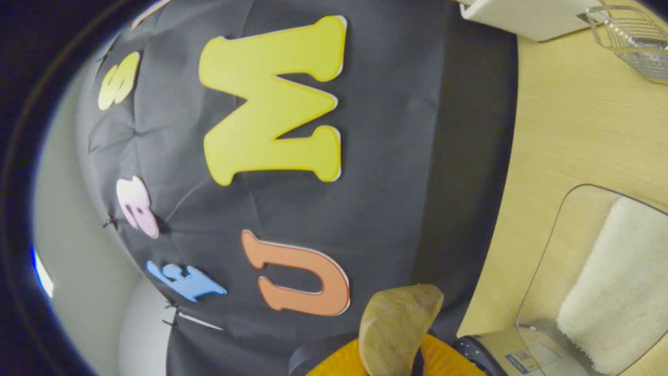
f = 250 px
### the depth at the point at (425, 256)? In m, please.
0.530 metres

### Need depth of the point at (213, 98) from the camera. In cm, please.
44.4 centimetres

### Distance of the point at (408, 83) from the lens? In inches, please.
15.4 inches

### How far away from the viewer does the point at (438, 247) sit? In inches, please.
20.5 inches

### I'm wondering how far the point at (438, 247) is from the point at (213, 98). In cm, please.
61.5 centimetres

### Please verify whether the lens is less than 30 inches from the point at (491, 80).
yes

